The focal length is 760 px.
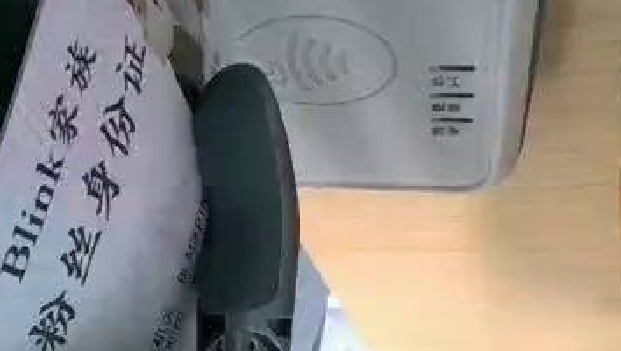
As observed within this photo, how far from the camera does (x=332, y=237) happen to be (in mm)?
281

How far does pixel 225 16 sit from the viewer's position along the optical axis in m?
0.153

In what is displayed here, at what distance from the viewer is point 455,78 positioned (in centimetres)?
16.0

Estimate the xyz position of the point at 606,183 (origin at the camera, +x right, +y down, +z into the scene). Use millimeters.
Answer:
(86, 3, 234)

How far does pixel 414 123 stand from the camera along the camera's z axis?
173 millimetres

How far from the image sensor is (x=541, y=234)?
0.856 feet

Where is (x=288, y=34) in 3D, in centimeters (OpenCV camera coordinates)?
(-0.5, -2.8, 15.6)

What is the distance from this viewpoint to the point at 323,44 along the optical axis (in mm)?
157

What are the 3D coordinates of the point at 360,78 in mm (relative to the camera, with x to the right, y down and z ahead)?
(10, -20, 164)

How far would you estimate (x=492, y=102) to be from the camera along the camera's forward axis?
0.164 metres

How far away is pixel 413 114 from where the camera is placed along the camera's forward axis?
6.72 inches

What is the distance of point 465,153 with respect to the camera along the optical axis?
17.8 cm
